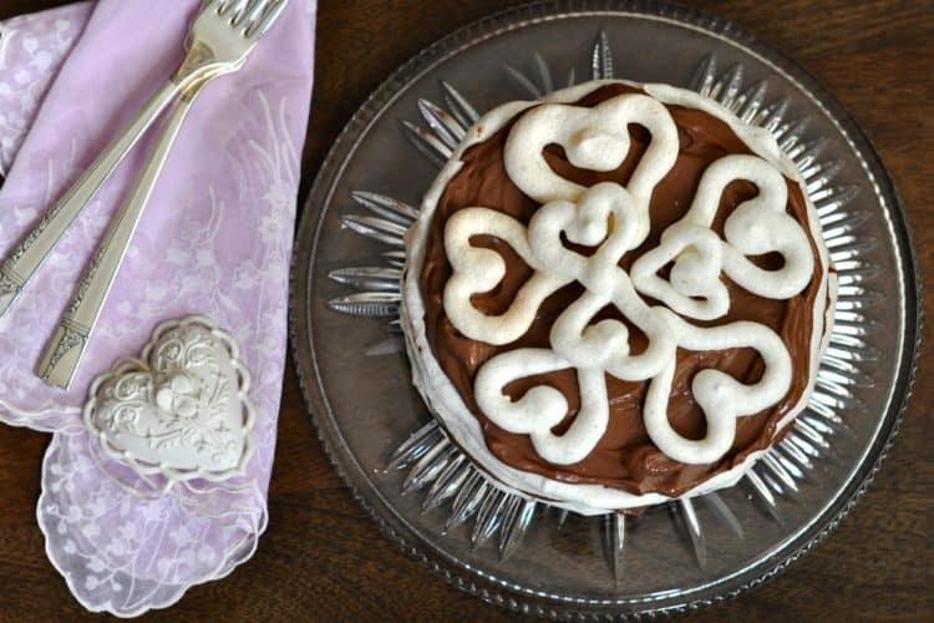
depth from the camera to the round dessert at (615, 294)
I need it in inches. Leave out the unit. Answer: 23.2
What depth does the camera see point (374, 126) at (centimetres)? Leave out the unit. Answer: 67.9
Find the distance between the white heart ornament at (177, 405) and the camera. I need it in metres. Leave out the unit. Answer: 0.658
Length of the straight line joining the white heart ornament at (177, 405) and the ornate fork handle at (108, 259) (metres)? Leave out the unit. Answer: 0.070
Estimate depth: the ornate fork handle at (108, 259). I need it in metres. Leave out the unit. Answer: 0.669
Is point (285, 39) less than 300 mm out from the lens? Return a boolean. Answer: False
